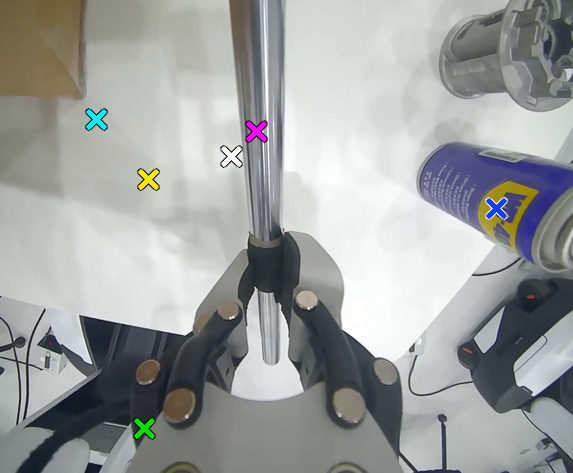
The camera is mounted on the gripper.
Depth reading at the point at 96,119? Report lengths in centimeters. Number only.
14.3
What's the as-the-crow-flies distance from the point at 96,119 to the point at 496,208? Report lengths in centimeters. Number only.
24.3
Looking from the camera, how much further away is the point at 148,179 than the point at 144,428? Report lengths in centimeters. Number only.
10.9
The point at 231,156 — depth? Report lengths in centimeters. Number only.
15.9
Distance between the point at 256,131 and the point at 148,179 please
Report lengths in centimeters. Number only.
12.6
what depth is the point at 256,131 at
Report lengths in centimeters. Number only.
7.9
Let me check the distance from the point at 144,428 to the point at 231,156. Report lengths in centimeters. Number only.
14.9
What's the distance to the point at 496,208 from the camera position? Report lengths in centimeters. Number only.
10.9
